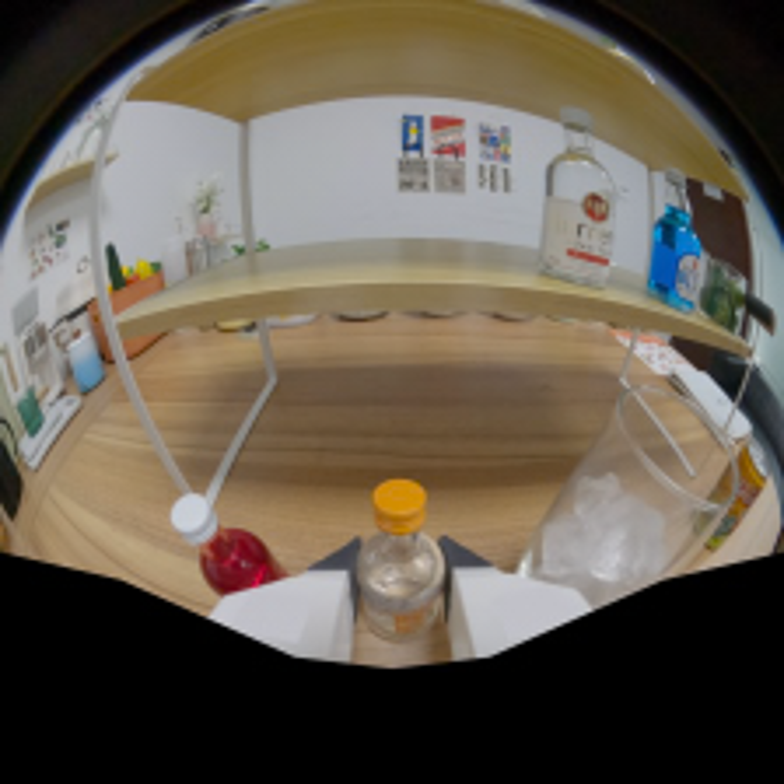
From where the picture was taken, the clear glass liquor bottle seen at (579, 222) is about 9.8 centimetres away.
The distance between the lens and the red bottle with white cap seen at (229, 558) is 10.2 centimetres.
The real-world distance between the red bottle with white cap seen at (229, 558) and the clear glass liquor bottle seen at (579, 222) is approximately 20.8 centimetres.
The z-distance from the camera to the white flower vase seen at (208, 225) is 99.2 centimetres.
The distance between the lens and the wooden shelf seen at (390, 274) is 11.2 centimetres.
